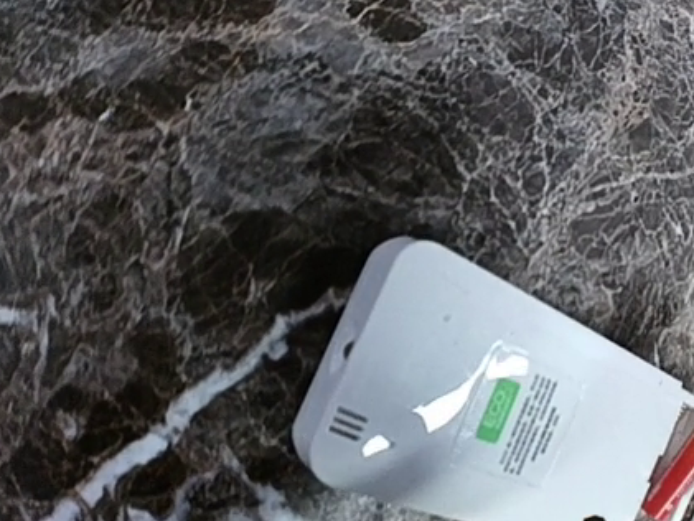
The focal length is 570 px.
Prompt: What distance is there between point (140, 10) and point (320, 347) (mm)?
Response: 83 mm

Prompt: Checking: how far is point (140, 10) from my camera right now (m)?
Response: 0.107 m

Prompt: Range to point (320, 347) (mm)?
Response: 124 mm

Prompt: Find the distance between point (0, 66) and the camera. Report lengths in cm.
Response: 9.8 cm

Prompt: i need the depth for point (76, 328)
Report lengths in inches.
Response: 4.2 in

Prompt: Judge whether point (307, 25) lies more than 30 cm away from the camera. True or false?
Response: false

